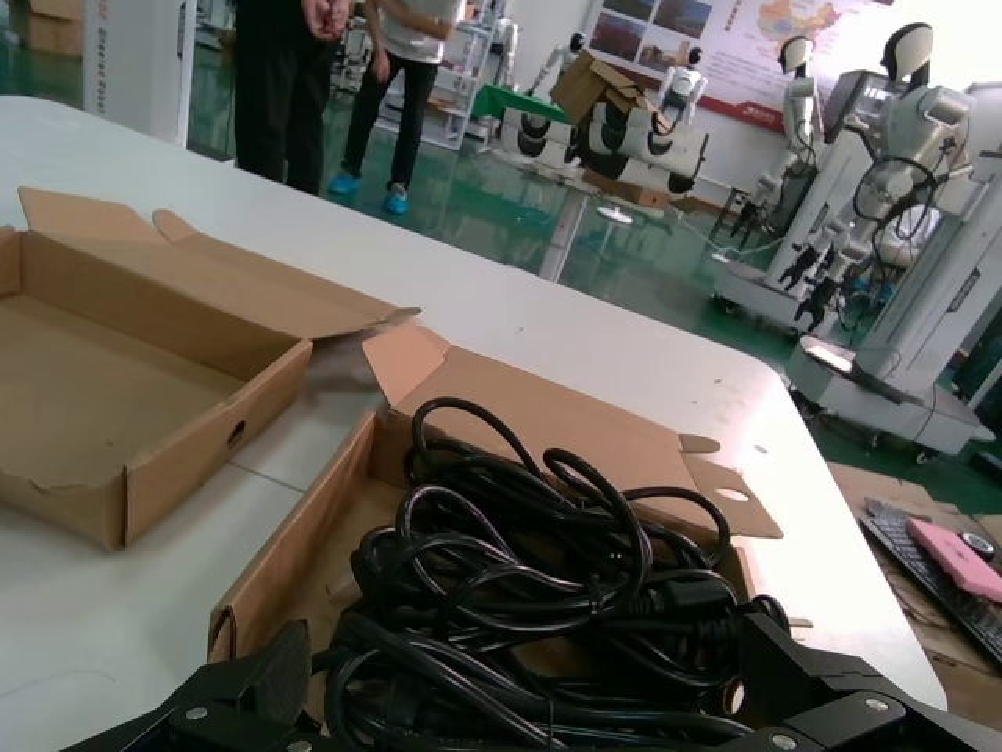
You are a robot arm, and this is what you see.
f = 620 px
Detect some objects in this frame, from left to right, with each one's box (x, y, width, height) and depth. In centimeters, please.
1. open cardboard box: [0, 190, 413, 358], 44.0 cm
2. open cardboard box: [208, 326, 573, 337], 32.5 cm
3. black power cable: [315, 398, 474, 354], 28.9 cm
4. white metal shelf: [377, 0, 129, 150], 446.8 cm
5. white humanoid robot: [495, 16, 25, 72], 447.3 cm
6. white humanoid robot: [528, 33, 58, 63], 450.4 cm
7. open cardboard box: [550, 50, 122, 83], 165.4 cm
8. wall poster: [589, 0, 305, 130], 445.2 cm
9. white humanoid robot: [658, 47, 48, 78], 444.4 cm
10. white humanoid robot: [731, 36, 93, 201], 308.6 cm
11. white humanoid robot: [783, 24, 189, 307], 200.3 cm
12. black power cable: [853, 143, 97, 97], 203.2 cm
13. black keyboard: [860, 511, 142, 158], 95.5 cm

